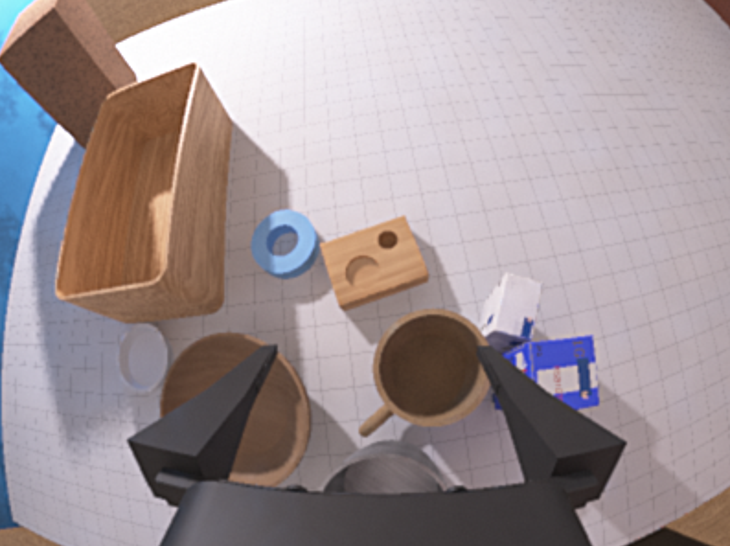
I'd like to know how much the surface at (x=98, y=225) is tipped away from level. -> 90°
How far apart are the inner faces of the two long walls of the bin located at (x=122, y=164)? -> 13.6 cm
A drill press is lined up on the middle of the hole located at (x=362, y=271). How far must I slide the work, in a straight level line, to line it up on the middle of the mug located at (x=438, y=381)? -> 9.9 cm
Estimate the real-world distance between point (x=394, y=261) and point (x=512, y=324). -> 12.0 cm
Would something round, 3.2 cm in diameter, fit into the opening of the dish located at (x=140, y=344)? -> yes
